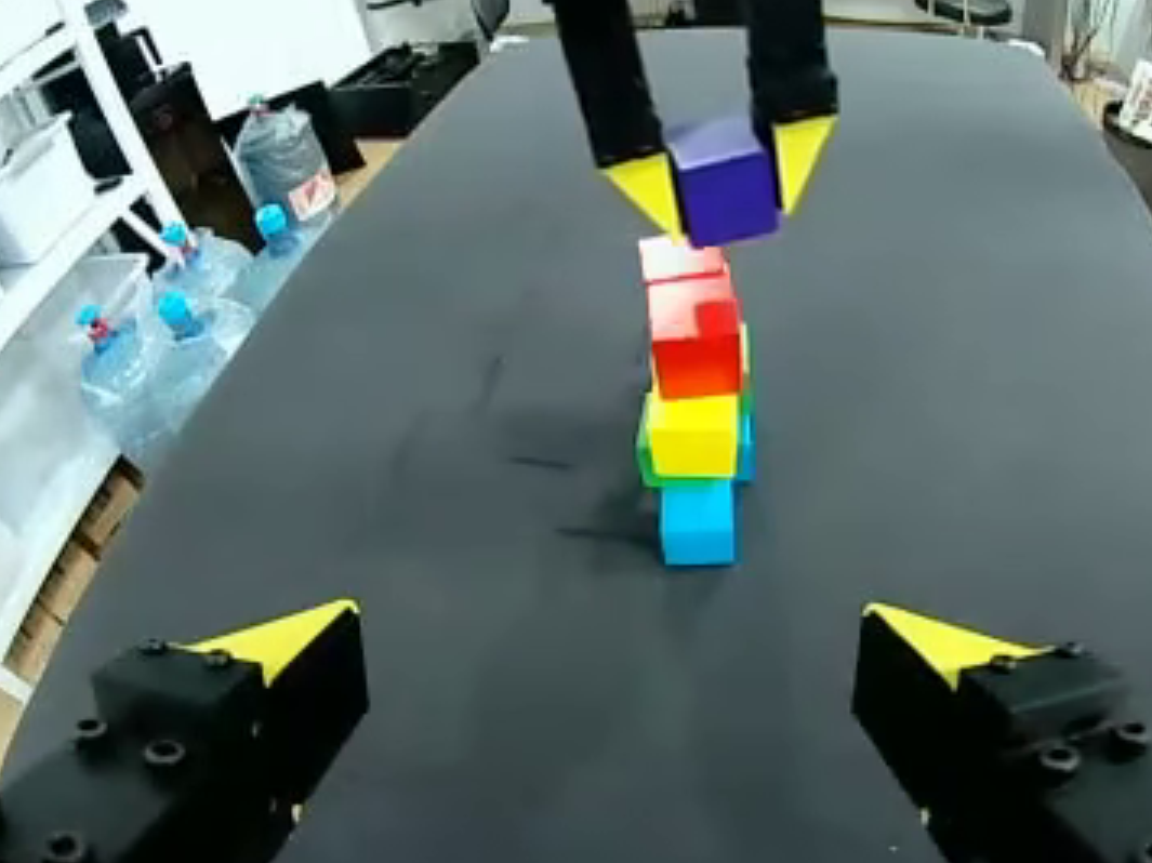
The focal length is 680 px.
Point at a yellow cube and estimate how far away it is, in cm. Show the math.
Pixel: (692, 433)
Edges: (647, 436), (738, 436)
Apparent size = 738 - 647 = 91 px
Physical size ≈ 3.3 cm
Distance from the camera = focal length · physical size / apparent size = 680 · 3.3 / 91 = 24.7 cm
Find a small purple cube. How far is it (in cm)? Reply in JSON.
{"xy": [722, 157], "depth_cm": 19.7}
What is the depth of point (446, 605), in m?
0.296
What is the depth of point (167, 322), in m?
1.070
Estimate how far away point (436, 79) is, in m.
2.341
